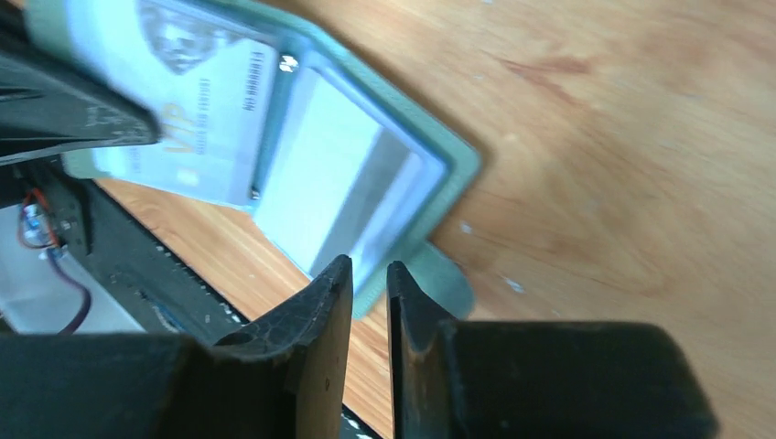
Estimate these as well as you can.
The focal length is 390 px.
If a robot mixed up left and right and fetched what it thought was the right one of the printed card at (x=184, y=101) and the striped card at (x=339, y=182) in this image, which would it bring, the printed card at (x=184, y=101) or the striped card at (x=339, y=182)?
The printed card.
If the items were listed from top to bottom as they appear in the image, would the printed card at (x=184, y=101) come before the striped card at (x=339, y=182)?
Yes.
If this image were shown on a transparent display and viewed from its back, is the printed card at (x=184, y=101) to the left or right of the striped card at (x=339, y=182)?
Right.
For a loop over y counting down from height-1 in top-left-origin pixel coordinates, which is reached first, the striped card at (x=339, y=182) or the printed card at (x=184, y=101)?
The striped card.
